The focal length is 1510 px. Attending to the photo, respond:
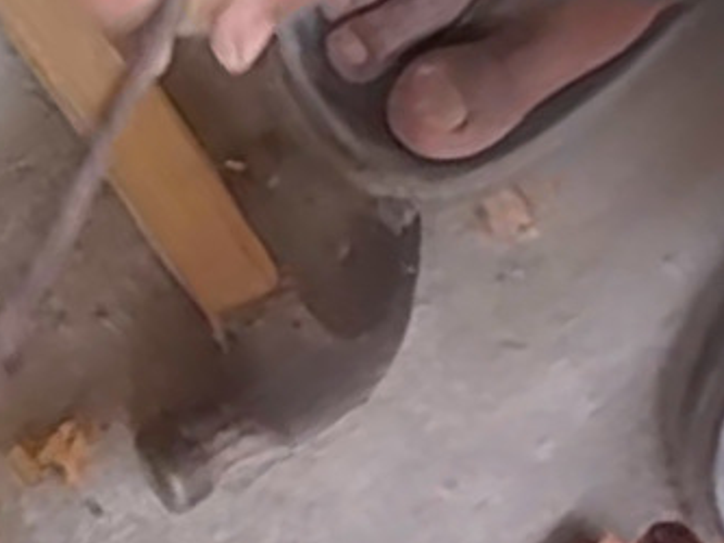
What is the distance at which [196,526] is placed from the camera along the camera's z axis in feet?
1.40

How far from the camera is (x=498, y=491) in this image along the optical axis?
17.53 inches

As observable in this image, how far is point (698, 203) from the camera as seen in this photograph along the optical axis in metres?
0.48

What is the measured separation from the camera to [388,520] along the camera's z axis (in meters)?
0.44

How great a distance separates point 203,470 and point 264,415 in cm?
2.2

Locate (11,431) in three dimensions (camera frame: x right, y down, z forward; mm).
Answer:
(-99, 46, 423)

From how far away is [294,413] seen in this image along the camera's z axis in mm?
419

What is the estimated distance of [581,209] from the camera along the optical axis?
47.2 centimetres

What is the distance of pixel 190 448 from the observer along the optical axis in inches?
16.24

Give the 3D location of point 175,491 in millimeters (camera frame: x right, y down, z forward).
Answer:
(-51, 60, 410)

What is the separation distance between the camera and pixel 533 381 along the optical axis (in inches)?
17.94

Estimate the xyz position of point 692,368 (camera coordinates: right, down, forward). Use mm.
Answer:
(93, 27, 464)

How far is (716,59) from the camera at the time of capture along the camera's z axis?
494mm
